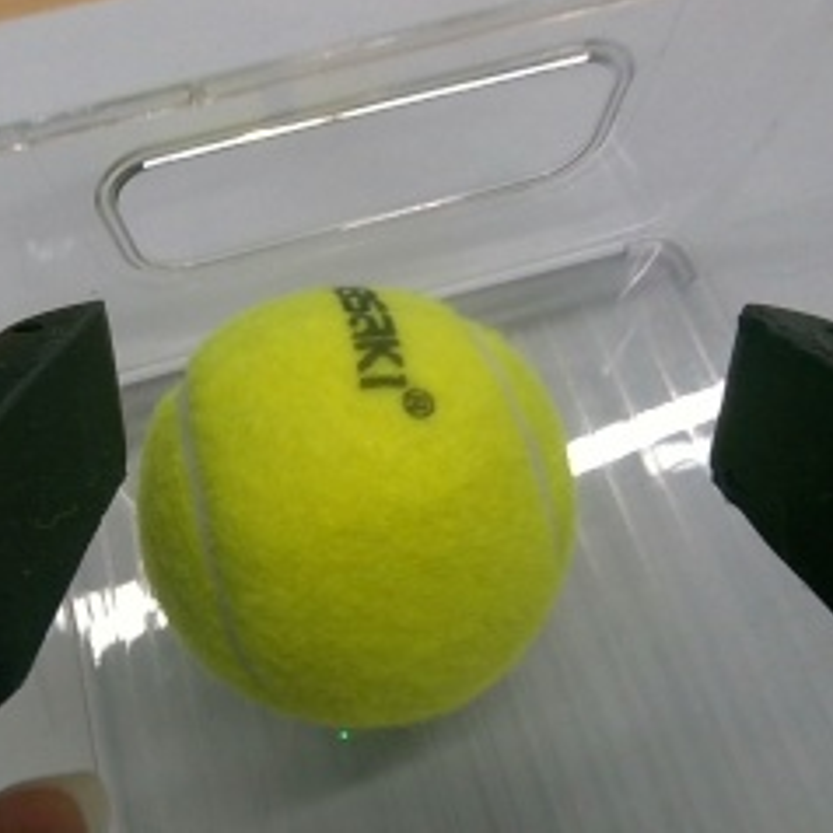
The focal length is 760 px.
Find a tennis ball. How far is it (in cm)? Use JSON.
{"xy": [358, 505], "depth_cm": 8.8}
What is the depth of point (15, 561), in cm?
7.6
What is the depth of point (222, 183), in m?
0.184
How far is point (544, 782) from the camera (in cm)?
13.7
